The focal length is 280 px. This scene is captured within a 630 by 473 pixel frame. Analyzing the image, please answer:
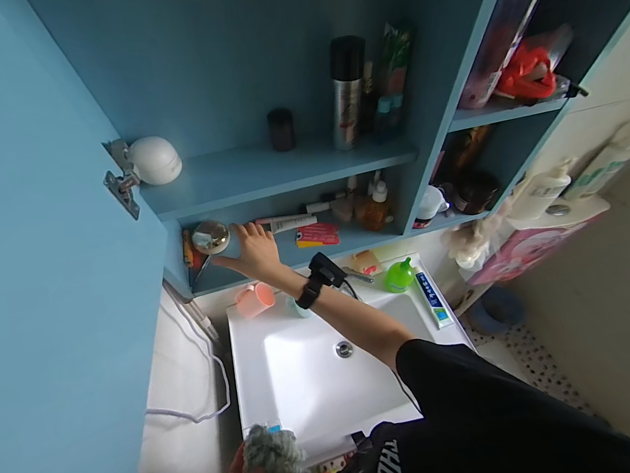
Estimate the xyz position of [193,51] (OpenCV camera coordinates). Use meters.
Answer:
(-0.197, -0.300, 0.453)

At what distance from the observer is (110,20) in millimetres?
392

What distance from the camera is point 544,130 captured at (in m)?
0.475

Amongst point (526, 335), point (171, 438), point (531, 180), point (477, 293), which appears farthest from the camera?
point (526, 335)

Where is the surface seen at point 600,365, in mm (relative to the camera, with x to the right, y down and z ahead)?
(1267, 571, 1240)

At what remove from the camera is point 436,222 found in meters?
0.637

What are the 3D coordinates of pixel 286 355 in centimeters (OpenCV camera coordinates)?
(-9.0, 37.2, 87.6)

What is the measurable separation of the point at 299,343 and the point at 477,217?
24.97 inches

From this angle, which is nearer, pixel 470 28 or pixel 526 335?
pixel 470 28

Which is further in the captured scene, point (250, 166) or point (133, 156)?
point (250, 166)

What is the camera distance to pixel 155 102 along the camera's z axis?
1.465ft

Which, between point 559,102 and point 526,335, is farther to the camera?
point 526,335

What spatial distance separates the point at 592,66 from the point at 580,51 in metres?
0.031

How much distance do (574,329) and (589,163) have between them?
0.813 m

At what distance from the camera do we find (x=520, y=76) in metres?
0.383

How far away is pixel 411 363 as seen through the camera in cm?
36.3

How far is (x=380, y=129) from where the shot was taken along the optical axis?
0.448 m

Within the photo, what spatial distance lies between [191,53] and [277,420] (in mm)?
853

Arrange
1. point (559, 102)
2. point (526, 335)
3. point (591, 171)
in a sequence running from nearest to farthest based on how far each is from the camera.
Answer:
point (559, 102), point (591, 171), point (526, 335)

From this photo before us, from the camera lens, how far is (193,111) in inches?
18.58

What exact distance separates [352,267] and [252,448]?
56.3 cm

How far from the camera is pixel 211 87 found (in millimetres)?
474

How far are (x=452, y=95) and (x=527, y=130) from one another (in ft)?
0.839
